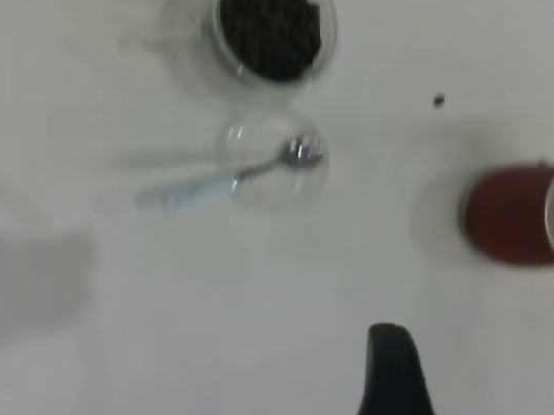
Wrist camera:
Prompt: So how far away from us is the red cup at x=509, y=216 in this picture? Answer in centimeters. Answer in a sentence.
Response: That's 50.1 centimetres.

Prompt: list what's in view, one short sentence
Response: There's a spoon on a small clear dish, a clear container of dark contents, a dark red cup, a small dark speck and a black gripper finger on a white surface.

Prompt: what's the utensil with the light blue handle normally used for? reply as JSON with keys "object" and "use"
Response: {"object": "spoon", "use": "scooping and stirring food or drinks"}

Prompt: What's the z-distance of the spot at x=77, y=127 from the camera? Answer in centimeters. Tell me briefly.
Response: Close to 43.0 centimetres.

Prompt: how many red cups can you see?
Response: Just one.

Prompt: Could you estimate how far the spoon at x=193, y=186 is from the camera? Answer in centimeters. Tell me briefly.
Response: Around 46.2 centimetres.

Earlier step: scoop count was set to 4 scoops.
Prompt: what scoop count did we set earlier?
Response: The scoop count was set to 4 scoops.

